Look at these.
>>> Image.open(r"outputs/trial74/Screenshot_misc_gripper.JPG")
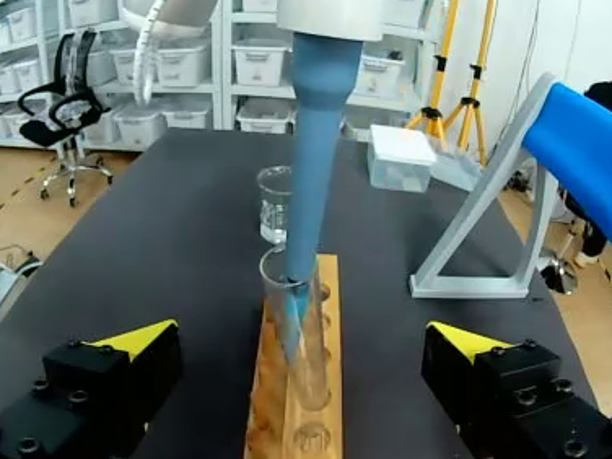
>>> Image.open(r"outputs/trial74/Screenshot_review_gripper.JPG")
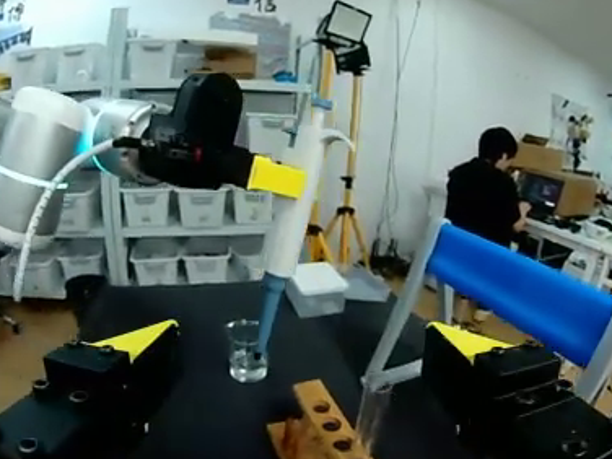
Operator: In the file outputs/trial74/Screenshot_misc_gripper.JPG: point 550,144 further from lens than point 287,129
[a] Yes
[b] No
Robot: [b]
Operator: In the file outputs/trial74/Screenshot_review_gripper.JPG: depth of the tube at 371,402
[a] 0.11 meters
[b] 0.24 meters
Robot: [b]
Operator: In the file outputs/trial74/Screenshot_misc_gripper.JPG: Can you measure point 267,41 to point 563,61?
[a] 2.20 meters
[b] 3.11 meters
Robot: [a]
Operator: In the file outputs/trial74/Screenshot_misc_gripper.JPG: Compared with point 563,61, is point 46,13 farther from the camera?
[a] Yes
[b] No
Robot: [b]
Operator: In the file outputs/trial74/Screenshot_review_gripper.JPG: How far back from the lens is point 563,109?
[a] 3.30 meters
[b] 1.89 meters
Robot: [a]
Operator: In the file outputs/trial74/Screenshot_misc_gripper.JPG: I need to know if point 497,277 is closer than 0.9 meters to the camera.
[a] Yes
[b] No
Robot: [a]
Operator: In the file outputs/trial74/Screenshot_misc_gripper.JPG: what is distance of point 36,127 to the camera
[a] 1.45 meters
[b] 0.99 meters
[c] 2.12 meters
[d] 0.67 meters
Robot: [a]
